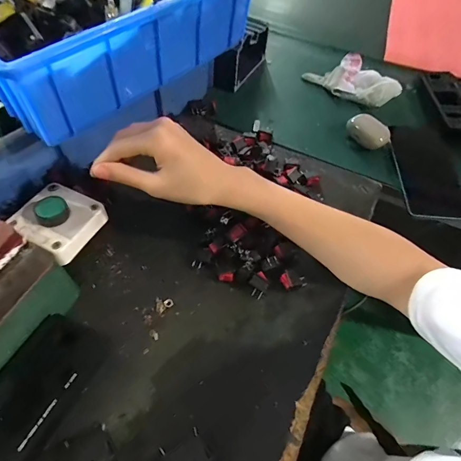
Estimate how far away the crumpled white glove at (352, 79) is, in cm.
54.1
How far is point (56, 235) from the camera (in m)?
0.303
